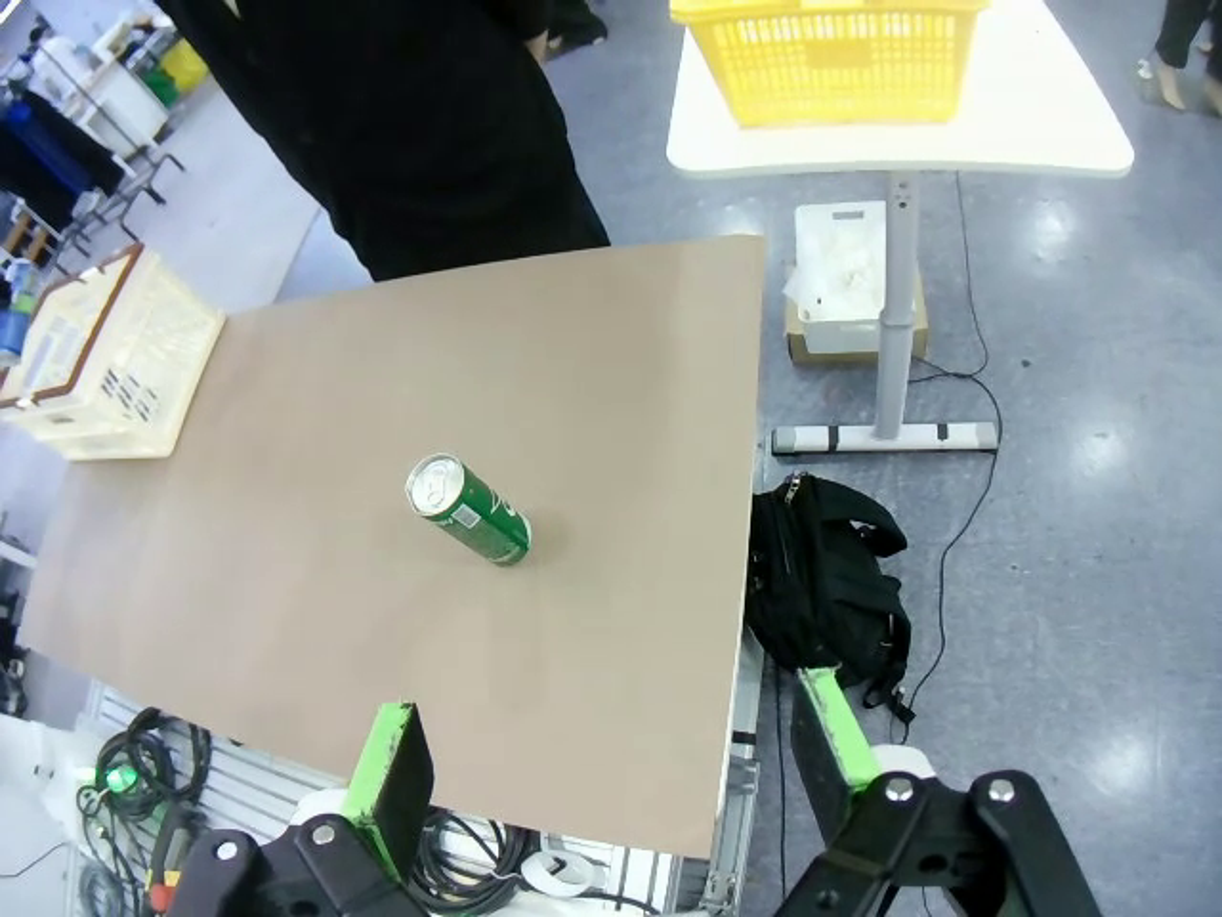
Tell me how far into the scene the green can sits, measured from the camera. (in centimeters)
51.8
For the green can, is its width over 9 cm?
Nope.
